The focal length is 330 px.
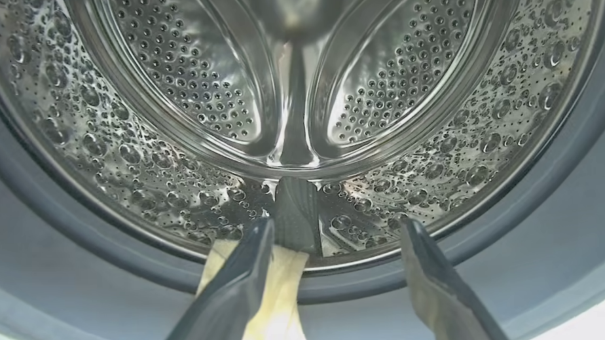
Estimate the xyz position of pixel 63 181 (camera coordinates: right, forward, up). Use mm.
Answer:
(-128, 189, -6)

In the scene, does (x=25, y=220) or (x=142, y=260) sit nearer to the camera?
(x=25, y=220)

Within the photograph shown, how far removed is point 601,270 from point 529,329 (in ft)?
0.16

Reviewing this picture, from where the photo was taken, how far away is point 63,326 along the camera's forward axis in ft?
0.51

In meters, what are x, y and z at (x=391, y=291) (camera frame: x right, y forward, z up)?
(0.055, 0.201, -0.076)

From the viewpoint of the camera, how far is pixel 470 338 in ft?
0.20

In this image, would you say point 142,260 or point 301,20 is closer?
point 142,260

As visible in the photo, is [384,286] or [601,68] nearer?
[601,68]

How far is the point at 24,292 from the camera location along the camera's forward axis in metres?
0.15

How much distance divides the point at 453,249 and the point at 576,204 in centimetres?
7.4

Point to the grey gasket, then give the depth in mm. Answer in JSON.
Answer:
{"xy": [581, 215], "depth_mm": 141}

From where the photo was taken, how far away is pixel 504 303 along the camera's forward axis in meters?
0.16

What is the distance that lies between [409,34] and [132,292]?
1.166ft

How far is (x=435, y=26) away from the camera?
360 millimetres

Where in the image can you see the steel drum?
(174,79)

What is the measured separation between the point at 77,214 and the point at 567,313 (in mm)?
259

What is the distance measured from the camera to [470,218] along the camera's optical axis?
0.20m

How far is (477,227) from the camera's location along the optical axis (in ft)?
0.64

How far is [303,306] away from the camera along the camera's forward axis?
216 millimetres
